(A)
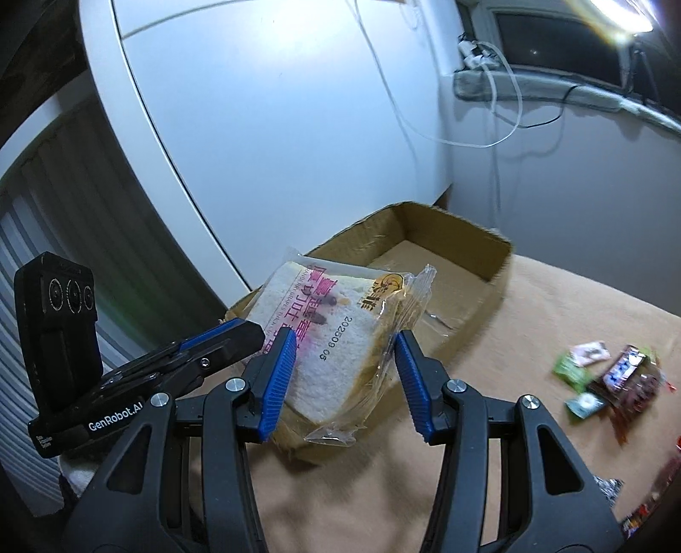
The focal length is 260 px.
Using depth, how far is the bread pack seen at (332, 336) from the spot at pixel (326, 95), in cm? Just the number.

34.6

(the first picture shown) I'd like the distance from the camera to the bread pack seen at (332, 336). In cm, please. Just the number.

11.6

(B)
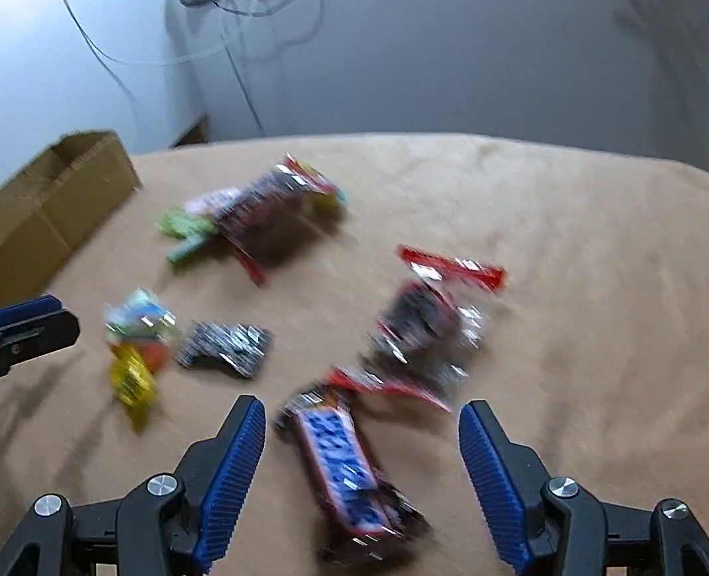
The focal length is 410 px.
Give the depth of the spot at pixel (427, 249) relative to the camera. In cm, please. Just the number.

23.8

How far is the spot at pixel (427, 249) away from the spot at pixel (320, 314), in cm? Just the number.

7.5

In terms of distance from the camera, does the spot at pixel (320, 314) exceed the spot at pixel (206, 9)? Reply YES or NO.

NO

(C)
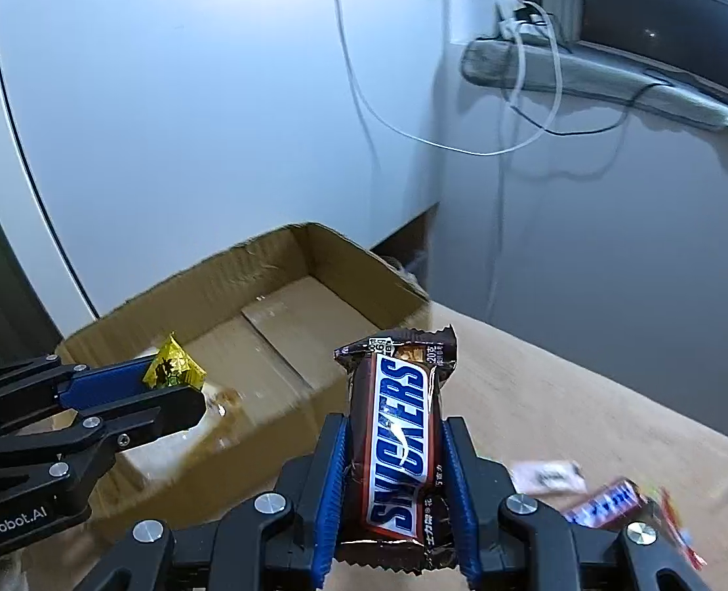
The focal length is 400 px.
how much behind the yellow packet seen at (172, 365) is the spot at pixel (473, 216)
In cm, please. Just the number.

58.6

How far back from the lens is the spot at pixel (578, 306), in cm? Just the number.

67.4

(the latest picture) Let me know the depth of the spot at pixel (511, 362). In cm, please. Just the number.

29.2

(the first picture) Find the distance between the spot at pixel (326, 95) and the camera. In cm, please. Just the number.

31.8

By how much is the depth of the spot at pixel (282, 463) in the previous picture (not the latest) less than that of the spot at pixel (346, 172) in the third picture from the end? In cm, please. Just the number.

23.1

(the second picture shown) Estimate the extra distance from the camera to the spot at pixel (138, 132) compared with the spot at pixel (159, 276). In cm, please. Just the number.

37.3

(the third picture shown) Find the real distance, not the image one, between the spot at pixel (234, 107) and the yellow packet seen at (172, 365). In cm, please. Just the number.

31.5

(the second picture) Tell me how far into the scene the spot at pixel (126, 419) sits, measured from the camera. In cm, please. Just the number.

18.7

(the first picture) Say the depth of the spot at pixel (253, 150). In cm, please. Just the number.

27.6

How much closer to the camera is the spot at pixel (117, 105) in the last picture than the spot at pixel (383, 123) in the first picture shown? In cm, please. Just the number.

14.4

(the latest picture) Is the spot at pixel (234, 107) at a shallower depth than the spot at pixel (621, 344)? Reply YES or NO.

YES

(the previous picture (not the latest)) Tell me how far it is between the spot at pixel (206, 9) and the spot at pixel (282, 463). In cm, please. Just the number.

80.3

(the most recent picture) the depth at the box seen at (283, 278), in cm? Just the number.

37.1

